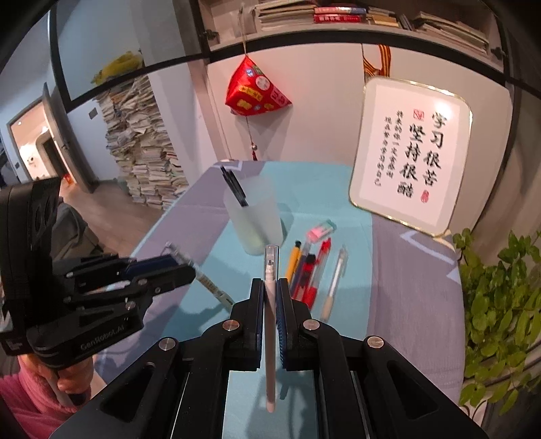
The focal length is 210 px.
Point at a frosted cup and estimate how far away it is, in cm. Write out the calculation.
Position in the image: (256, 223)
Edges: (232, 221), (278, 210)
Span in pixels = √((278 - 232)² + (221 - 210)²) = 47 px
Real span ≈ 6.2 cm
Depth = focal length · real span / span in pixels = 210 · 6.2 / 47 = 27.7 cm
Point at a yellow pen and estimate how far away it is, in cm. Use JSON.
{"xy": [293, 258], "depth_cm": 28.8}
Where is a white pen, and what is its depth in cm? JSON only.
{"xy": [342, 255], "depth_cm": 27.9}
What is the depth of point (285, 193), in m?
0.409
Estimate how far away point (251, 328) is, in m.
0.078
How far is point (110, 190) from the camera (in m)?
2.000
